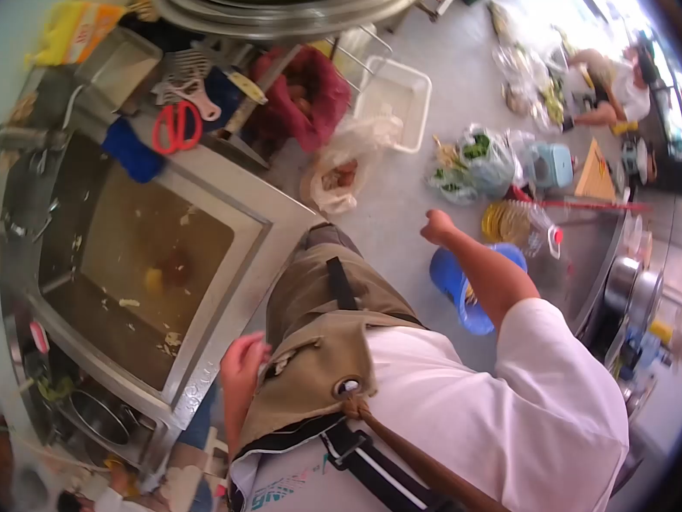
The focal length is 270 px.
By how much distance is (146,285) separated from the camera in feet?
1.921

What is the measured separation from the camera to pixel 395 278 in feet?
4.550

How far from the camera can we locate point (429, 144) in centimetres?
127.6

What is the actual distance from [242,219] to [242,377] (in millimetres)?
262

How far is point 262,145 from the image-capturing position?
110.8cm

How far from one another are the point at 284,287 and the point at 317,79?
0.758 metres

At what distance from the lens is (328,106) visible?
85.3 cm

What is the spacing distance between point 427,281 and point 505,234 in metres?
0.534

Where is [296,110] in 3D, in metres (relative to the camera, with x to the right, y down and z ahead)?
(-0.140, -0.484, 0.789)

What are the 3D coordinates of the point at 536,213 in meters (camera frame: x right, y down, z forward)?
(0.995, -0.200, 1.072)

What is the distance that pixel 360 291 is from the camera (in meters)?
0.491

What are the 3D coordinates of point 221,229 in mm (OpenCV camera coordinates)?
(-279, -61, 577)

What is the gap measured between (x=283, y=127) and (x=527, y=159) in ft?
4.795

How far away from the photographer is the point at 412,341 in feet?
1.073

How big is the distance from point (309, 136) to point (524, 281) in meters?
0.814

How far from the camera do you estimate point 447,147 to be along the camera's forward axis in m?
1.181

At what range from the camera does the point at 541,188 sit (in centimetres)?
133.3
